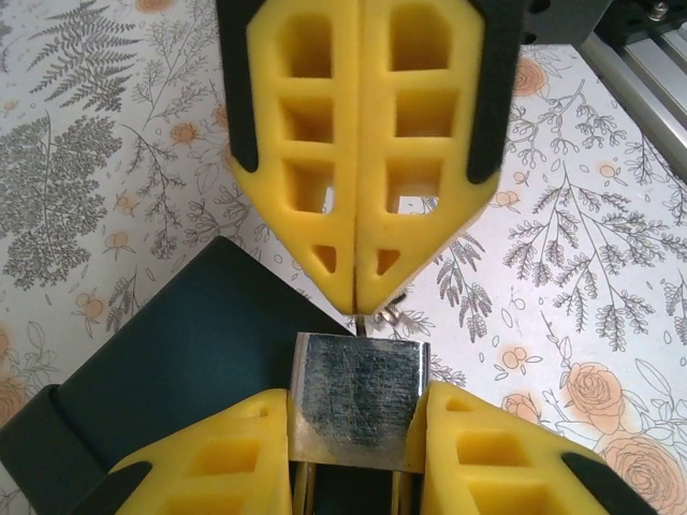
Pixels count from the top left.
* **point (81, 329)–the padlock at (360, 386) distance:** 23.3 cm.
* **line length point (185, 400) to point (491, 136):** 8.8 cm.
* **depth reading for the padlock at (360, 386):** 8.4 cm.
* **point (81, 329)-point (172, 443) closer to camera:** Point (172, 443).
* **point (370, 82) camera distance:** 7.0 cm.
* **camera-to-point (185, 400) distance:** 9.9 cm.
* **point (491, 136) depth (from camera):** 6.9 cm.
